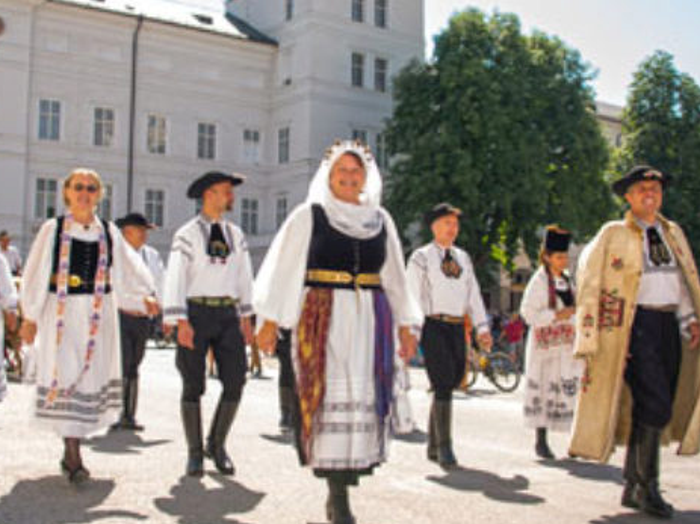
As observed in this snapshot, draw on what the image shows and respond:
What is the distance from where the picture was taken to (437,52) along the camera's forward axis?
43.6 m

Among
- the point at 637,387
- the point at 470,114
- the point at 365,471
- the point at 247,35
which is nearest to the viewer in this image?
the point at 365,471

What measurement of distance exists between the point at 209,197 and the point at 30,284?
159 centimetres

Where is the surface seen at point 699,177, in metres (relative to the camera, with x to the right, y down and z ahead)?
(18.34, -4.47, 48.42)

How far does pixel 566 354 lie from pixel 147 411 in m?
5.38

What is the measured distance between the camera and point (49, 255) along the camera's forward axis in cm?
673

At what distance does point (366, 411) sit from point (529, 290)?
4.36 meters

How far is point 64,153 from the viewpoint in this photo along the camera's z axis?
4640 centimetres

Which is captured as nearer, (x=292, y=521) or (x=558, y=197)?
(x=292, y=521)

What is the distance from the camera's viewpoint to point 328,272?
5.41m

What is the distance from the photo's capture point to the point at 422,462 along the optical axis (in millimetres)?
7858

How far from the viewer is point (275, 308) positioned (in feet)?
17.6

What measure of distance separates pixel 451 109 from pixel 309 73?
11.1 metres

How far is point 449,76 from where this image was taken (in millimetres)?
41630

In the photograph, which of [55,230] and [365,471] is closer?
[365,471]

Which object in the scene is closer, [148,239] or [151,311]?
[151,311]

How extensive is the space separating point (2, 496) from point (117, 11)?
45.7 meters

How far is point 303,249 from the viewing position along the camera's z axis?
5427 millimetres

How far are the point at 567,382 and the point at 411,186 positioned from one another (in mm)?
32037

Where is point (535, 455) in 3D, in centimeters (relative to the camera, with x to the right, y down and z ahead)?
(174, 181, 866)

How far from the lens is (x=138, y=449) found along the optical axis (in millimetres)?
8158

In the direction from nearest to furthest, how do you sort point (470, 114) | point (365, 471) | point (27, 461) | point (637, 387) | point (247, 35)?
point (365, 471) → point (637, 387) → point (27, 461) → point (470, 114) → point (247, 35)

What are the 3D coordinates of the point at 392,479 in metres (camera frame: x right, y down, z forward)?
(0.32, 1.63, 6.90)
